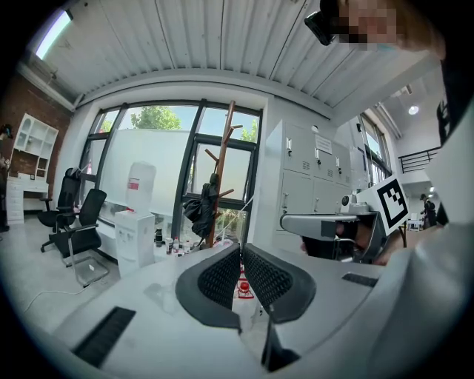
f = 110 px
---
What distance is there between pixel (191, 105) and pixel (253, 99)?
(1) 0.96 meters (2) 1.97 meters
(1) 0.96 meters
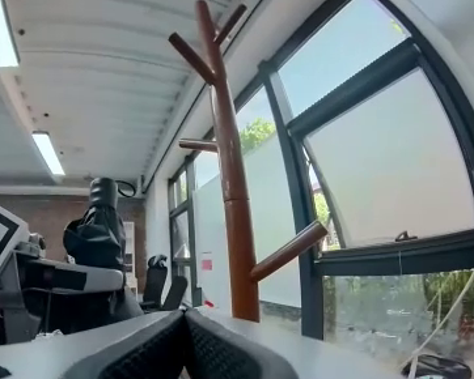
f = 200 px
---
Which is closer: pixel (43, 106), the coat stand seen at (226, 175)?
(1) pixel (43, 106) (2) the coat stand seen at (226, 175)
(2) the coat stand seen at (226, 175)
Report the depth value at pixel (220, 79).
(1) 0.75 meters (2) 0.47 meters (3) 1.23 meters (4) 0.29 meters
(4) 0.29 meters
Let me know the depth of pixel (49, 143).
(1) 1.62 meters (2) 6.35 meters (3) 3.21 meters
(1) 1.62 meters
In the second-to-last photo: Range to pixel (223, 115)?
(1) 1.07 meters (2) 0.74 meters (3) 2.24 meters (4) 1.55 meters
(4) 1.55 meters
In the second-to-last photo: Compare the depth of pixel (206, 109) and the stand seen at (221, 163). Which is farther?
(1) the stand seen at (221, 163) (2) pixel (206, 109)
(2) pixel (206, 109)
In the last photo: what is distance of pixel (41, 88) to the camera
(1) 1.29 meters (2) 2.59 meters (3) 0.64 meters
(1) 1.29 meters
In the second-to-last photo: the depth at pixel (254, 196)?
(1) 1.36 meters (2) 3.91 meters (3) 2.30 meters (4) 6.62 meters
(1) 1.36 meters
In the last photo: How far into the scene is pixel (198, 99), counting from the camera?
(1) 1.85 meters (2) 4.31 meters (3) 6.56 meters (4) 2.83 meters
(1) 1.85 meters
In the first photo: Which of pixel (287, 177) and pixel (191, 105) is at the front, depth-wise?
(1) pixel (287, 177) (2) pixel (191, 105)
(1) pixel (287, 177)
